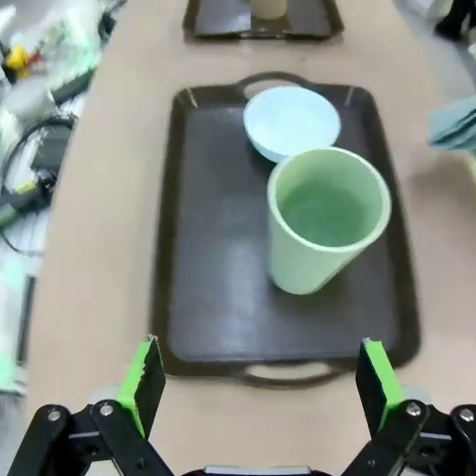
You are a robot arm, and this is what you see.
Input: The tray at pixel (223, 321): how wide?
A) 400 millimetres
B) 282 millimetres
Output: B
Input: between the pale green cup at pixel (328, 197) and the blue bowl at pixel (289, 119) which is further from camera
A) the pale green cup
B) the blue bowl
Output: B
